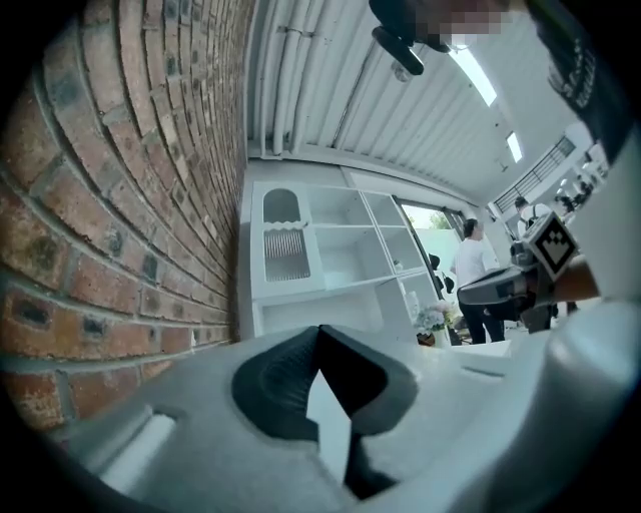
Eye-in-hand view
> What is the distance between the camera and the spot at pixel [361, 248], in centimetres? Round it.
about 101 centimetres
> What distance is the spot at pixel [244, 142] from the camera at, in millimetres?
about 1040 millimetres
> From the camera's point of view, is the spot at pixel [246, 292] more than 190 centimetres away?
no
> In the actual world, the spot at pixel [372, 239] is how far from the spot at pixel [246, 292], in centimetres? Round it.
about 81 centimetres
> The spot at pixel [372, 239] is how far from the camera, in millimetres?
about 893 millimetres
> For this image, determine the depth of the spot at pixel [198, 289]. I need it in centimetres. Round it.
about 35 centimetres
